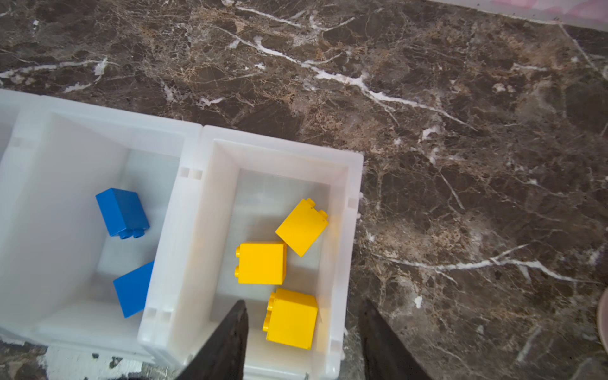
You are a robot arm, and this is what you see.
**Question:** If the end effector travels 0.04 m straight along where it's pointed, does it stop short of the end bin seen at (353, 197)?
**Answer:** yes

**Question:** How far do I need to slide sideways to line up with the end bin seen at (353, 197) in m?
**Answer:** 0.038 m right to line up with the end bin seen at (353, 197).

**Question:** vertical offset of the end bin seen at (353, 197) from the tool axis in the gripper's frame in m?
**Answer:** Offset is 0.014 m up.

